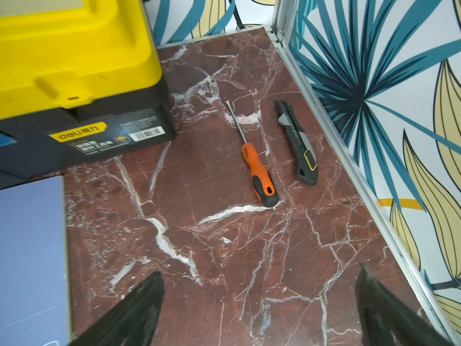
Input: How far does the arm still need to advance before the fingertips are even with the screwdriver at <256, 168>?
a. 103 millimeters
b. 201 millimeters
Output: b
Input: Is the gripper pointing at the screwdriver at <256, 168> tightly enough, meaning within 20 millimeters?
a. Yes
b. No
Output: b
Input: The utility knife at <299, 143>: nearer than 400 millimeters to the end effector's fingertips?
a. Yes
b. No
Output: a
